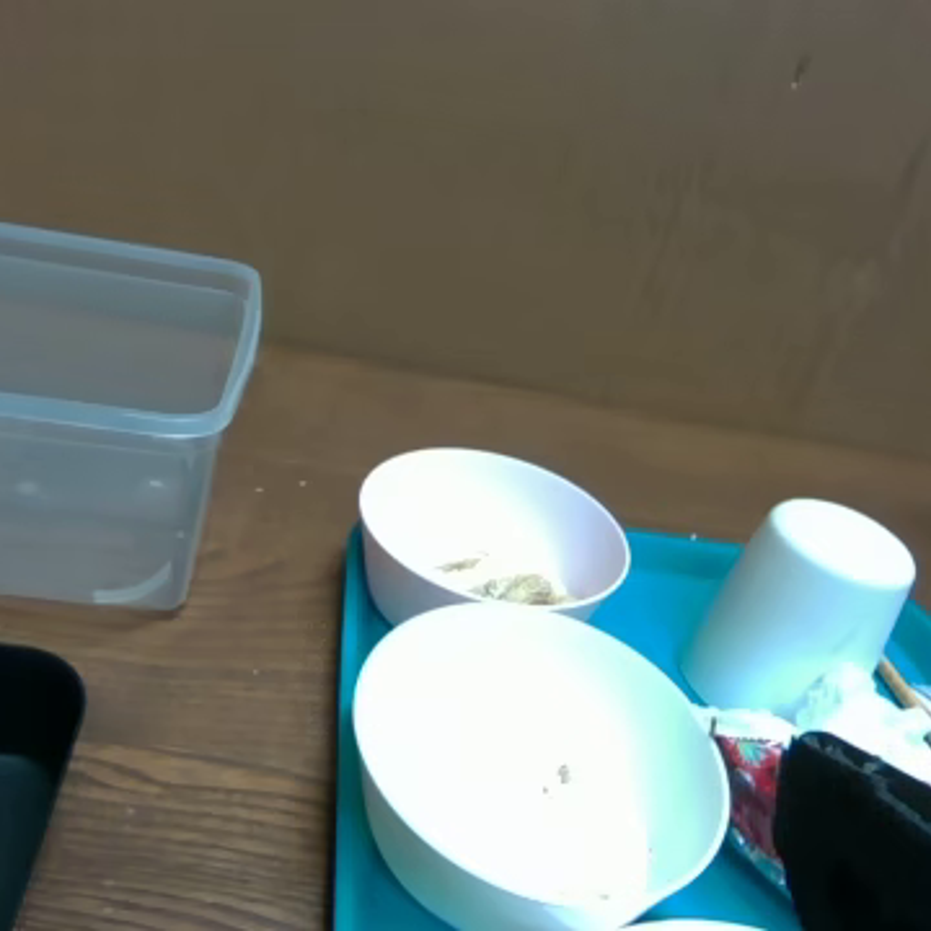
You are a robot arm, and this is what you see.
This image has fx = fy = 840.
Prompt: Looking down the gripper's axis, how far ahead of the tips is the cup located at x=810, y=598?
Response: 19.8 cm

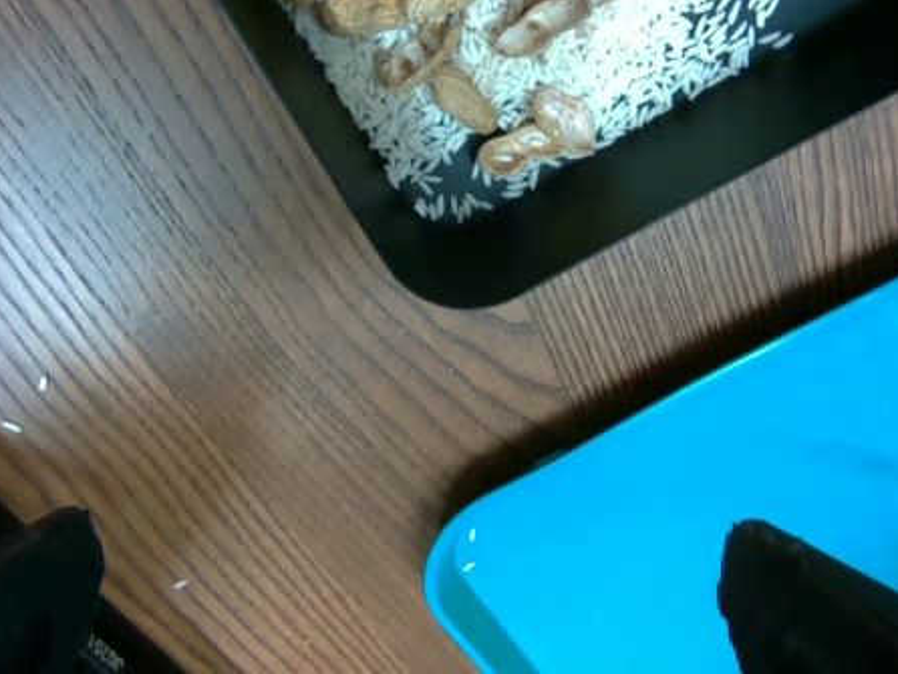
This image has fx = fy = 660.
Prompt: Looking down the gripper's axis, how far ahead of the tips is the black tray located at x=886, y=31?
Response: 11.6 cm

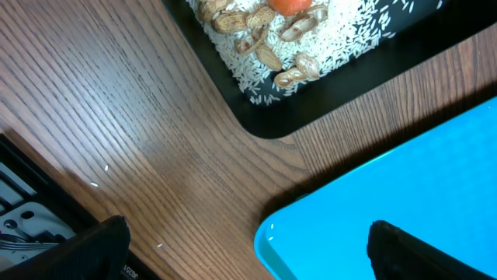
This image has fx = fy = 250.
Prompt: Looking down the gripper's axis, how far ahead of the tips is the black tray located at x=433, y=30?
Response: 11.6 cm

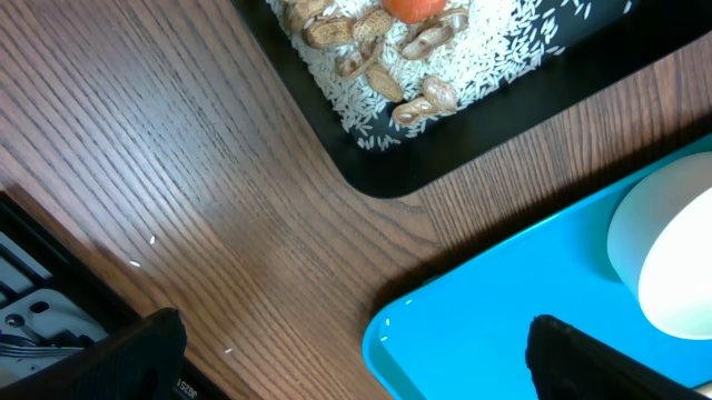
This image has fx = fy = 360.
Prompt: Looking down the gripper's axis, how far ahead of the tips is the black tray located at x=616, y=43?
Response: 11.8 cm

